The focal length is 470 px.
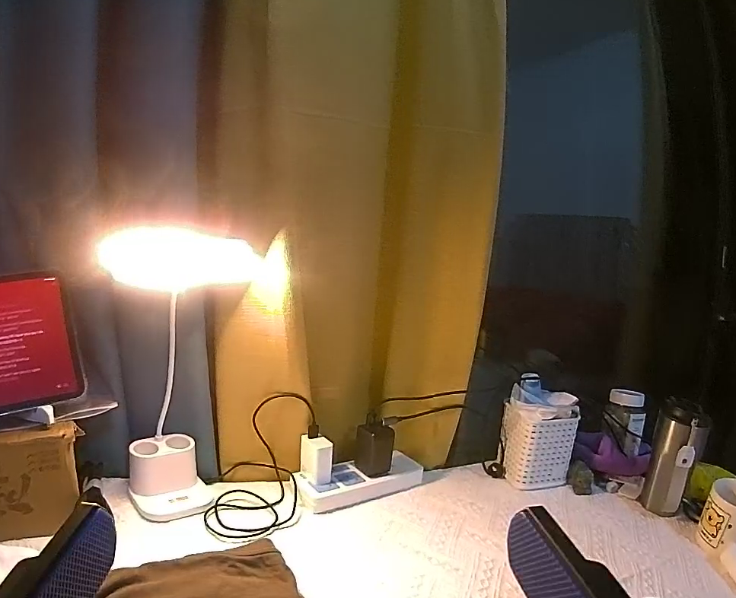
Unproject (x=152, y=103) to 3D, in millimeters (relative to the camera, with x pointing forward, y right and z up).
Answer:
(446, -226, 226)

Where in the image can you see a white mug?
(731, 517)

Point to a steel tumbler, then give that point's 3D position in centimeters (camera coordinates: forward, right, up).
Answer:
(674, 455), at (52.1, 43.4, -19.2)

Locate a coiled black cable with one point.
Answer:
(252, 510)

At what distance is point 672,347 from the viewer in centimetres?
106.6

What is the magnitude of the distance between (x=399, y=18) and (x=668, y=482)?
723mm

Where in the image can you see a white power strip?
[361, 479]

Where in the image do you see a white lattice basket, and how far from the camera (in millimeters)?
(540, 445), 627 millimeters

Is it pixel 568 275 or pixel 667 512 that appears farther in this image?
pixel 568 275

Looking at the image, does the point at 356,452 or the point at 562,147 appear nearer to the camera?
the point at 356,452

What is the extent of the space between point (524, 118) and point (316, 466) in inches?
30.55

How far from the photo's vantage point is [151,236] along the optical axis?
17.33 inches

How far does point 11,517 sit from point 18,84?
513mm

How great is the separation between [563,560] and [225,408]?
0.563m

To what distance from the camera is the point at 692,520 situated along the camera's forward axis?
516 millimetres

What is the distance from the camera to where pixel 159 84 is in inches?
17.35

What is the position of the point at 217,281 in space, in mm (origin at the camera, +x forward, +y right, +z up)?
(532, -176, 24)

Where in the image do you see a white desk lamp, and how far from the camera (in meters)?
(172, 475), 0.529 meters

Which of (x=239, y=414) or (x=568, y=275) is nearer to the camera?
(x=239, y=414)

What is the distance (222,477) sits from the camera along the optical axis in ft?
1.991

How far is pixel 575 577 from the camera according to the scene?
7.2 cm

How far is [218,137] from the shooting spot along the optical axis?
48.9 centimetres

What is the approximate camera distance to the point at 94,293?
1.589 ft
